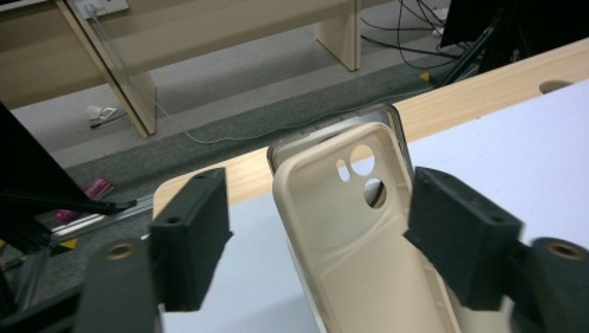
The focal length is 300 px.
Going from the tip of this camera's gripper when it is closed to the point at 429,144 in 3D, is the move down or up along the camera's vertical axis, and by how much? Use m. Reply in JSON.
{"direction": "up", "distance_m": 0.032}

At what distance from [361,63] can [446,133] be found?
1.59 metres

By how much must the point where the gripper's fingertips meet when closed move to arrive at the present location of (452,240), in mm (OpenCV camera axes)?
(32, 12, -35)

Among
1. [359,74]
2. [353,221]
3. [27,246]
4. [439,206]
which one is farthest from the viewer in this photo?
[359,74]

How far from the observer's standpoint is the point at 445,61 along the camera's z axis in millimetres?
1681

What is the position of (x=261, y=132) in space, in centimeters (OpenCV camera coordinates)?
(-16.1, -17.2, 151.1)

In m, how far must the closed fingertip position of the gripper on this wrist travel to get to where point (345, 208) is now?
0.06

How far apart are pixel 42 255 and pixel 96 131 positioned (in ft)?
2.82

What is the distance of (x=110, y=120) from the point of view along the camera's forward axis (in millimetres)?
1822

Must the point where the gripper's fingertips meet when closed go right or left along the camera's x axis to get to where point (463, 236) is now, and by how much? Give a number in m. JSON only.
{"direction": "right", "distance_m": 0.032}

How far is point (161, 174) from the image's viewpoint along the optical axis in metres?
1.42

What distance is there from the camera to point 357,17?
1.55m

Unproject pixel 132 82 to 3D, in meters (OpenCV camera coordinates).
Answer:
(-0.822, -0.430, 1.526)

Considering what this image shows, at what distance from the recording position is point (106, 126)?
178.2 cm

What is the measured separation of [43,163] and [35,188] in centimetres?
11.3

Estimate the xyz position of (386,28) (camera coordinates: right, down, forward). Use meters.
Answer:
(0.635, -0.949, 2.053)

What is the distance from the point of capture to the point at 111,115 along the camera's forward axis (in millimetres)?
1843

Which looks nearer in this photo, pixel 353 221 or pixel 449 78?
pixel 353 221

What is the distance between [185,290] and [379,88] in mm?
1669

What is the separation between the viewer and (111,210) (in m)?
1.25

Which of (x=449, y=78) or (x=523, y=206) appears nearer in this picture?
(x=523, y=206)

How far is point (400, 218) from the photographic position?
7.20 inches

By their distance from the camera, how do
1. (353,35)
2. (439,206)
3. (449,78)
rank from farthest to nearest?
(353,35)
(449,78)
(439,206)

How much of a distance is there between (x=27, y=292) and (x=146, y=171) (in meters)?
0.62

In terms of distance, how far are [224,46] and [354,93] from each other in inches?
27.88

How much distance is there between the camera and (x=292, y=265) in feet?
0.88
